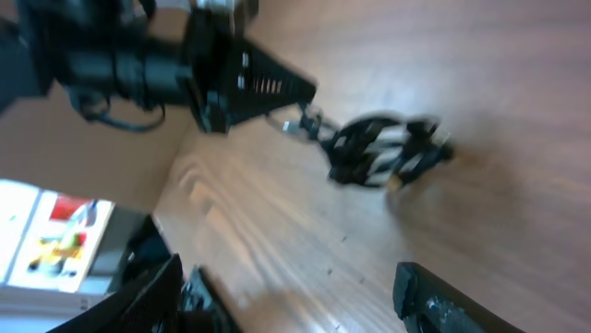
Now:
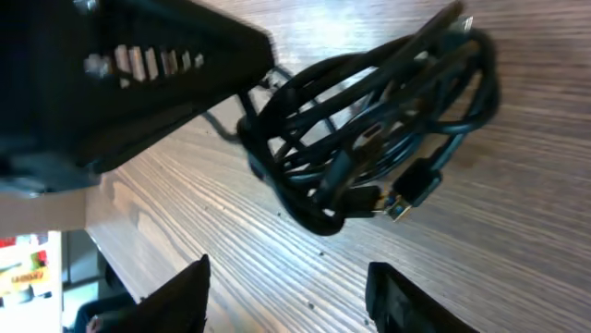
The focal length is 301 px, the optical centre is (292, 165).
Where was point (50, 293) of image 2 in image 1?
[75, 272]
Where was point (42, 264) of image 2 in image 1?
[80, 244]
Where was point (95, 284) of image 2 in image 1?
[110, 280]
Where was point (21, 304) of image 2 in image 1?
[50, 274]
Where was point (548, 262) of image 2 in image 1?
[460, 246]
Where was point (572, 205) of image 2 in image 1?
[473, 219]
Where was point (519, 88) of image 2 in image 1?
[461, 163]
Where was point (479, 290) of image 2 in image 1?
[427, 261]
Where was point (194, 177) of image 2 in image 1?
[268, 185]
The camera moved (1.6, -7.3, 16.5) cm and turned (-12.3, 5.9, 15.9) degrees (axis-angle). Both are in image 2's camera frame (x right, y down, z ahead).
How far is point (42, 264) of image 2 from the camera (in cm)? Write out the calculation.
Same point in image 1: (80, 244)
Lens distortion: small
Corrected for the turn = (80, 244) rotated by (12.3, -5.9, -15.9) degrees = (66, 242)
Disparity in x = 66 - 42 = 24 px
Pixels from centre = 66 - 292 = -226 px
Depth = (focal length · move right - pixels from centre · move ahead) / disparity = (301 · 1.6 - (-226) · 16.5) / 24 = (481.6 - (-3729)) / 24 = 4210.6 / 24 = 175.4 cm
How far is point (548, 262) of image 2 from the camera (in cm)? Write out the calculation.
Same point in image 1: (460, 246)
Lens distortion: small
Corrected for the turn = (460, 246) rotated by (12.3, -5.9, -15.9) degrees = (425, 137)
Disparity in y = 137 - 262 = -125 px
Pixels from centre = 137 - 165 = -28 px
Depth = (focal length · move down - pixels from centre · move ahead) / disparity = (301 · (-7.3) - (-28) · 16.5) / (-125) = (-2197.3 - (-462)) / (-125) = -1735.3 / (-125) = 13.9 cm
